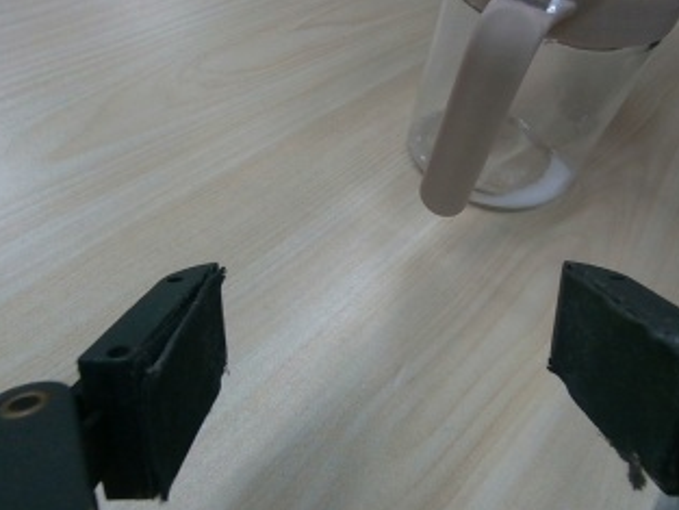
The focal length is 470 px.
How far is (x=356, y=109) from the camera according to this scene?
0.788 feet

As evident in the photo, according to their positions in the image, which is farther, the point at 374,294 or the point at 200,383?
the point at 374,294

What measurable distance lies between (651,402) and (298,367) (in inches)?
4.04

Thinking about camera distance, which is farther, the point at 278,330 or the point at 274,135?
the point at 274,135

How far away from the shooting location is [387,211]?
19.8 centimetres

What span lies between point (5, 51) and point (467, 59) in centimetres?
23.7

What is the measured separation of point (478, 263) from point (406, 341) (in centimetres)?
4.8

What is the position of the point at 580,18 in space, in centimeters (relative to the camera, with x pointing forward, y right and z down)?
(13.2, 6.9, -6.8)

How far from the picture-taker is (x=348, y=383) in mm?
150

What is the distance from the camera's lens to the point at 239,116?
0.228m

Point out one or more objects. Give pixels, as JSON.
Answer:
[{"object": "pitcher", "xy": [528, 103]}]

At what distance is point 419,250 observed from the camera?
0.611 feet

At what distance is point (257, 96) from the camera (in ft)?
0.783

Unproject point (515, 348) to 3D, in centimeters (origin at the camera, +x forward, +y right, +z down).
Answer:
(16.3, 6.2, 3.3)

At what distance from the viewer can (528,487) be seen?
0.135 metres

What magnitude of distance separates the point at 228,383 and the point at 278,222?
68 mm

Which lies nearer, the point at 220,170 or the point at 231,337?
the point at 231,337

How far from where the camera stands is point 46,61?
240 millimetres
